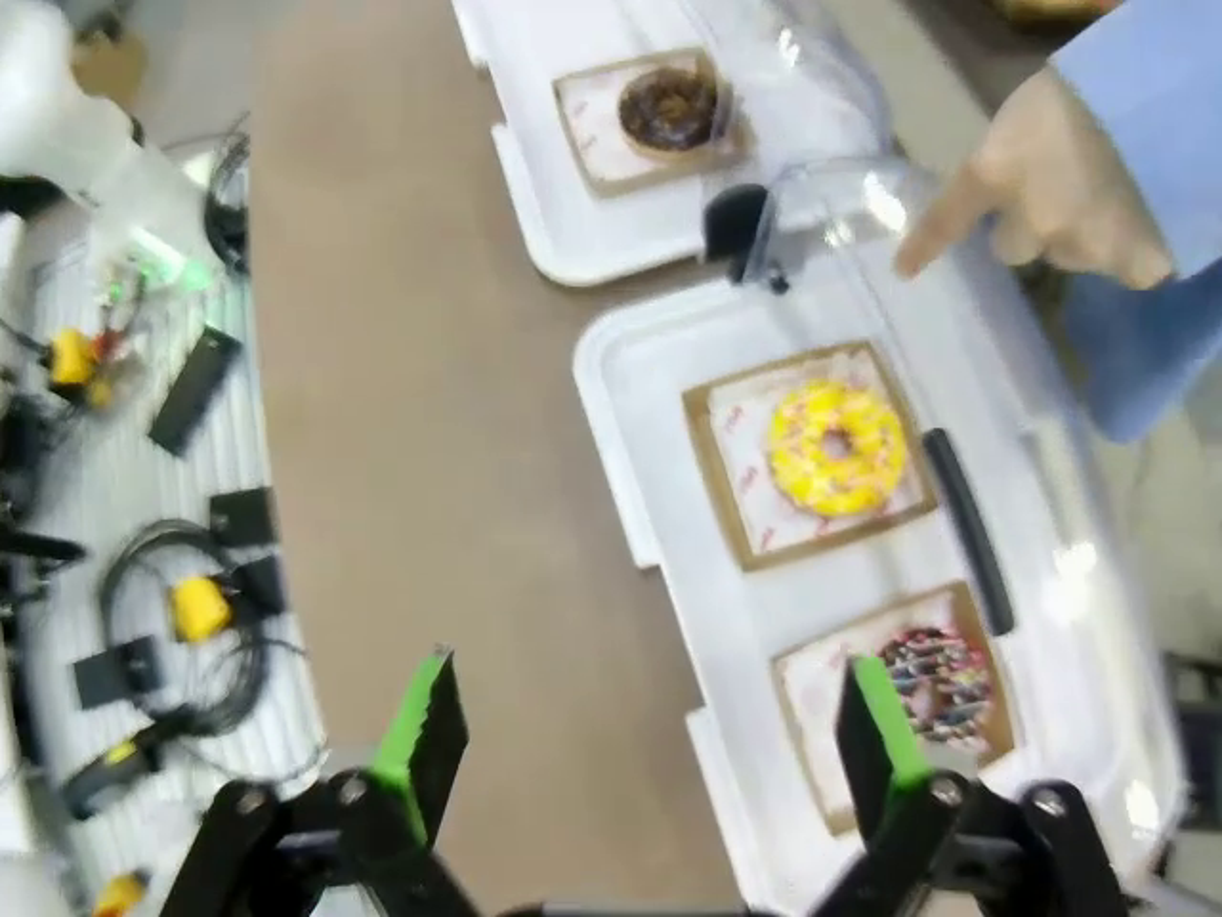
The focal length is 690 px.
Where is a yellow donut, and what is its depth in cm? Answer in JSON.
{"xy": [850, 478], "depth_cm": 43.3}
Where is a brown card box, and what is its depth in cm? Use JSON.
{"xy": [715, 472], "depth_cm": 46.7}
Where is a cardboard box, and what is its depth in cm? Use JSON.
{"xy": [948, 602], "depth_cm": 42.7}
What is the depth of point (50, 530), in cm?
66.8
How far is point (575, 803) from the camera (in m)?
0.432
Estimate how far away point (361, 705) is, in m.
0.459
